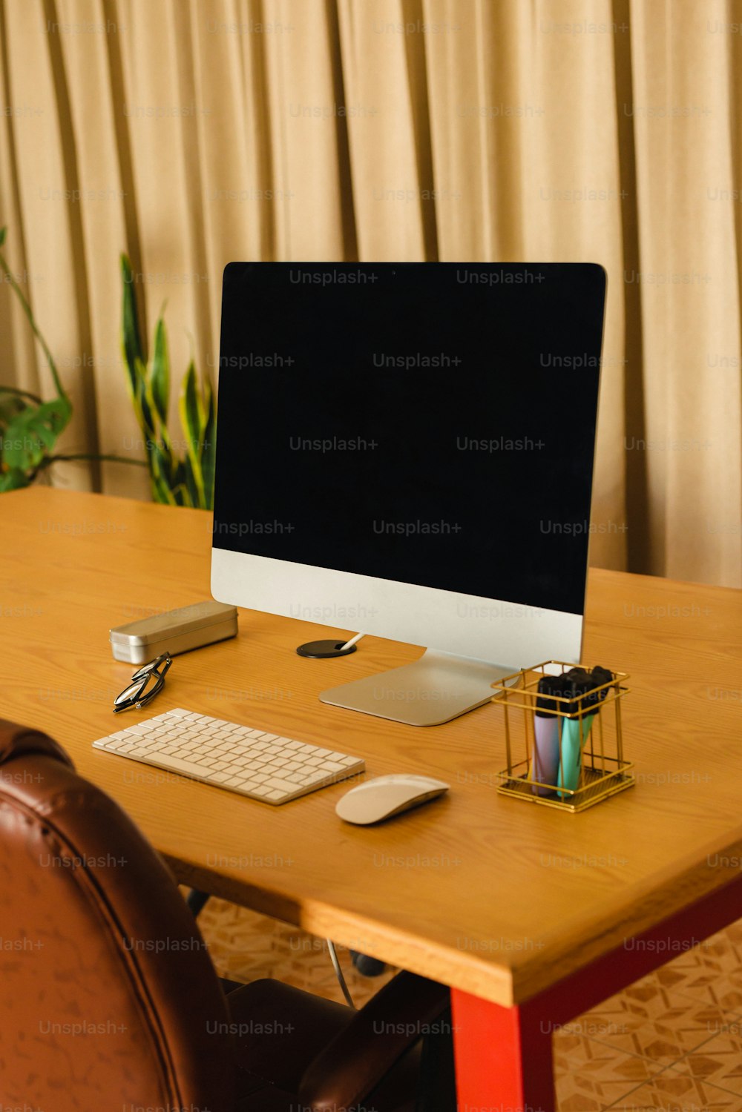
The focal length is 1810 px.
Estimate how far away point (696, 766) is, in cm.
170.2
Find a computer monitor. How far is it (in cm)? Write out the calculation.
Position in the image: (412, 462)
Endpoints: (375, 266), (458, 713)
Span in pixels = √((458 − 375)² + (713 − 266)²) = 455 px
Real span ≈ 47.3 cm
Distance from the camera = focal length × real span ÷ span in pixels = 1810 × 47.3 ÷ 455 = 188.2 cm
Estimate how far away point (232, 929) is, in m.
2.854
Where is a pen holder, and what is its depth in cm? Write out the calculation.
Position in the image: (563, 735)
Endpoints: (548, 660), (577, 809)
Span in pixels = √((577 − 548)² + (809 − 660)²) = 152 px
Real span ≈ 13.7 cm
Distance from the camera = focal length × real span ÷ span in pixels = 1810 × 13.7 ÷ 152 = 163.1 cm
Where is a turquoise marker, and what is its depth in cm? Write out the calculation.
Position in the image: (579, 725)
Endpoints: (562, 798), (596, 665)
Span in pixels = √((596 − 562)² + (798 − 665)²) = 137 px
Real span ≈ 12.3 cm
Distance from the camera = focal length × real span ÷ span in pixels = 1810 × 12.3 ÷ 137 = 162.5 cm
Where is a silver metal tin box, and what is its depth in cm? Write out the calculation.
Position in the image: (173, 631)
Endpoints: (111, 647), (236, 615)
Span in pixels = √((236 − 111)² + (647 − 615)²) = 129 px
Real span ≈ 15.2 cm
Distance from the camera = focal length × real span ÷ span in pixels = 1810 × 15.2 ÷ 129 = 213.3 cm
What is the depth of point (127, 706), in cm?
194.0
